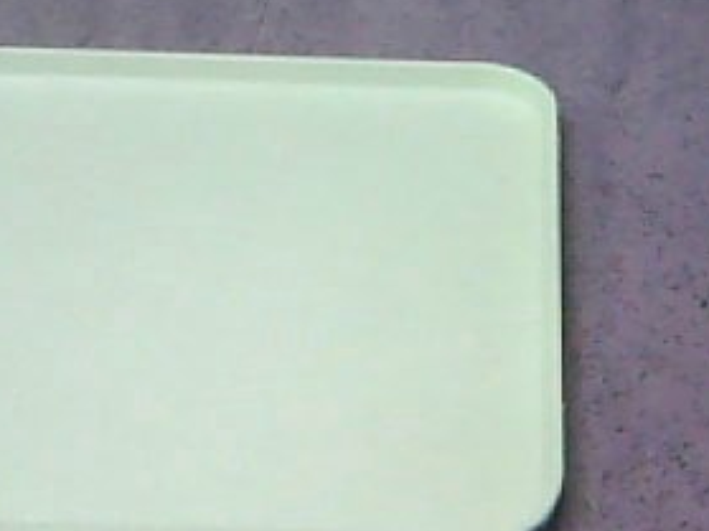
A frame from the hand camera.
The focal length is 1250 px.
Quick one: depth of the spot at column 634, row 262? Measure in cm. 44.3 cm from the camera.
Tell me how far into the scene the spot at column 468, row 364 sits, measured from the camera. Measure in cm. The depth is 40.4 cm.
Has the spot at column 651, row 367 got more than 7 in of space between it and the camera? yes
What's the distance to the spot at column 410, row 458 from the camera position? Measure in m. I'd estimate 0.373 m.
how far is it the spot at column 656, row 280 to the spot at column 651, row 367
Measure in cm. Approximately 4.5 cm.
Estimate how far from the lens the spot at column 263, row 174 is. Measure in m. It's roughly 0.493 m from the lens.
